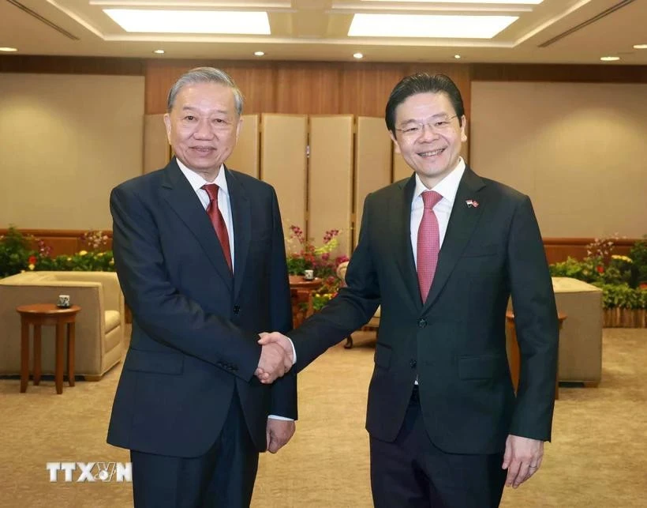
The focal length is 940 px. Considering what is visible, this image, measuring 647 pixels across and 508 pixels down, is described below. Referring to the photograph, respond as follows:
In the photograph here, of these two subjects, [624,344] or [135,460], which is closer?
[135,460]

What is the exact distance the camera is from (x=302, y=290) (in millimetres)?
9484

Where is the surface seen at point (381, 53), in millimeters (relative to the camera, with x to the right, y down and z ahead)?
(671, -2319, 10867)

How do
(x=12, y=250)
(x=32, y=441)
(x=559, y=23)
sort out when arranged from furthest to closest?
(x=12, y=250), (x=559, y=23), (x=32, y=441)

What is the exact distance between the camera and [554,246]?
1198cm

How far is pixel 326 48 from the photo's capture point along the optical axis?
10.6 metres

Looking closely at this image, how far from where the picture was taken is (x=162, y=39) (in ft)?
33.1

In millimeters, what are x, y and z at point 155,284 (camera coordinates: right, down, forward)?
(-448, 80, 2508)

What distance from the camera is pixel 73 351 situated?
740 cm

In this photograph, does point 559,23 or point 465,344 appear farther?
point 559,23

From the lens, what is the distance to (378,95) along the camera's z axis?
38.9ft

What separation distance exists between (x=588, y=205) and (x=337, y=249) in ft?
10.9

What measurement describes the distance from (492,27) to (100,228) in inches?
217

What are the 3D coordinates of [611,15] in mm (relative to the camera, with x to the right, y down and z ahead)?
(2457, -2035, 8023)

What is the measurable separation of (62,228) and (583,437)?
7834 mm

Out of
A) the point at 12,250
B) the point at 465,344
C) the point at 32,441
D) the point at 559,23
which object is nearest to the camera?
the point at 465,344

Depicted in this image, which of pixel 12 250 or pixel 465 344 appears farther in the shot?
pixel 12 250

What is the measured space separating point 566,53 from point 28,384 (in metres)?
6.86

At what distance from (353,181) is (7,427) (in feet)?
20.0

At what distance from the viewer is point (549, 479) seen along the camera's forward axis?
522cm

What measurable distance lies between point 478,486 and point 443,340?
41 centimetres

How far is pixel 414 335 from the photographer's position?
258 cm

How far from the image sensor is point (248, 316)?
2668 millimetres
